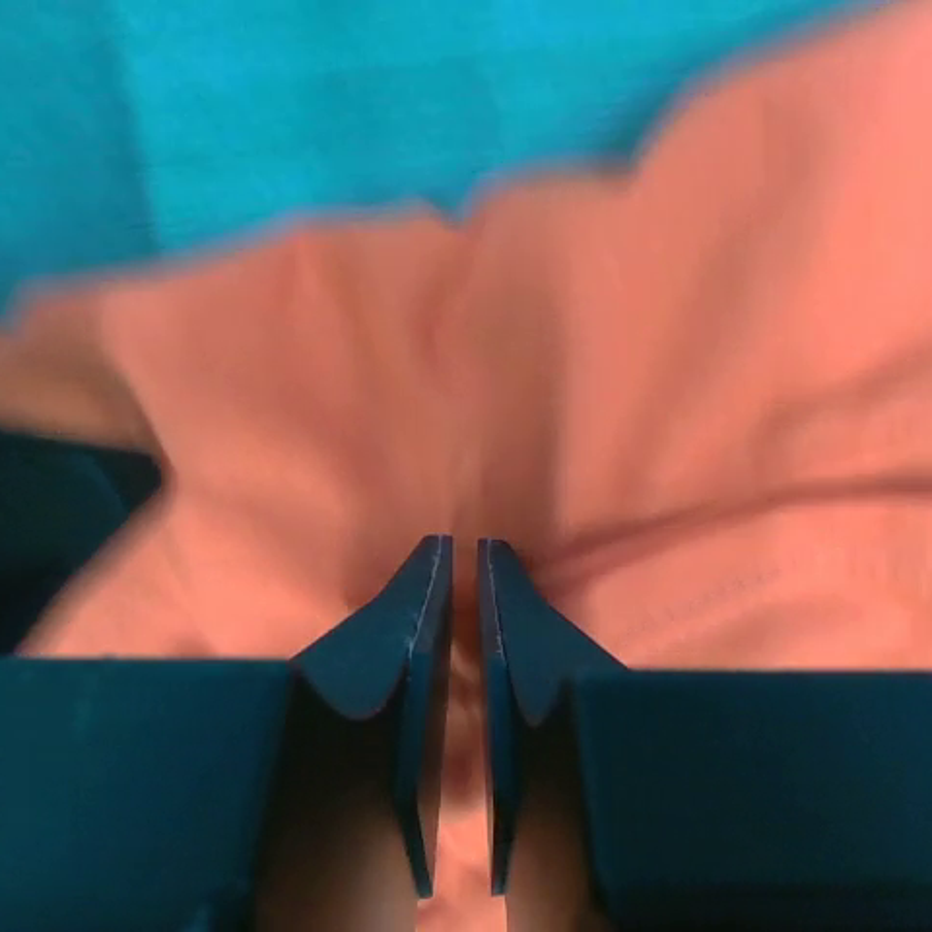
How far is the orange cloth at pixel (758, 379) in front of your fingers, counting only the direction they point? About 0.6 inches.
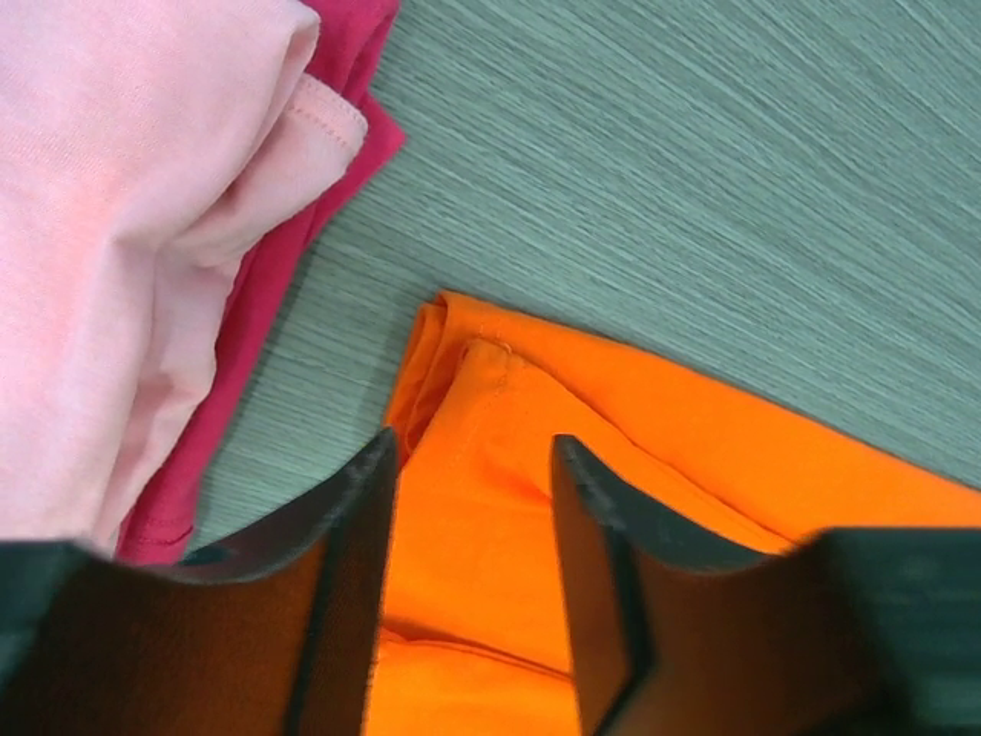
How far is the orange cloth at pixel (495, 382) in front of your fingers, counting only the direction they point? About 1.7 inches.
